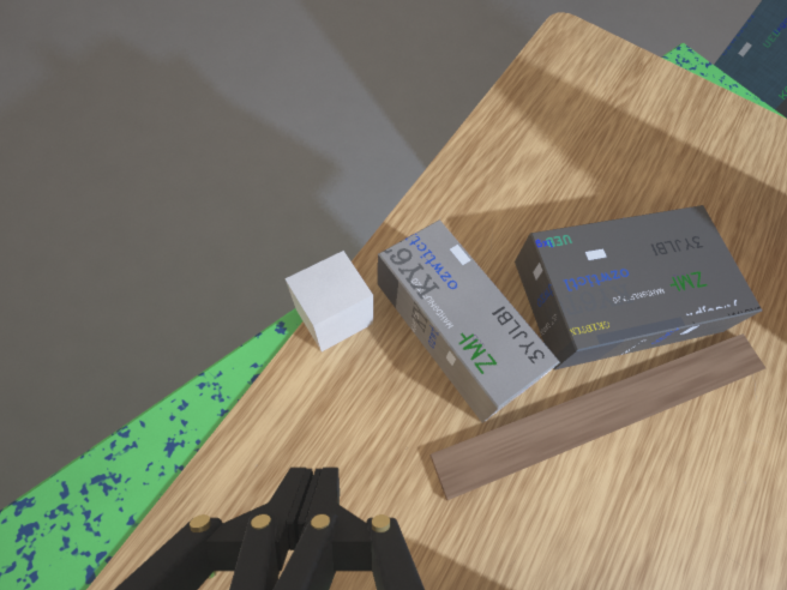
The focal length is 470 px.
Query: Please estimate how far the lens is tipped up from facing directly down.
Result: approximately 26 deg
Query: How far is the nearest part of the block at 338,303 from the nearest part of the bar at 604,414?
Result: approximately 7.4 centimetres
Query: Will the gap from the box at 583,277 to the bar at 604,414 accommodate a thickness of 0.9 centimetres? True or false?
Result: false
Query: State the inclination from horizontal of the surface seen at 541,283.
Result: approximately 90 deg
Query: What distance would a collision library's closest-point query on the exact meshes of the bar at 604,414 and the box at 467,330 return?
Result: approximately 0.5 centimetres
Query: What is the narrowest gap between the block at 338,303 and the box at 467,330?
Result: approximately 1.4 centimetres
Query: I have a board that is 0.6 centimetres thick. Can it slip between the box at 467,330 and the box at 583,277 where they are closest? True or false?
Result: true
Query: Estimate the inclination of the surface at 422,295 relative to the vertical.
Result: approximately 89 deg
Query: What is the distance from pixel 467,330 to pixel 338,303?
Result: approximately 6.1 centimetres
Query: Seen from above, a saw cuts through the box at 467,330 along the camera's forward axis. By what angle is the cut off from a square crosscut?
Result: approximately 55 deg
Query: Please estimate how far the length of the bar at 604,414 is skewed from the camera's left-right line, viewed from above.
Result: approximately 19 deg
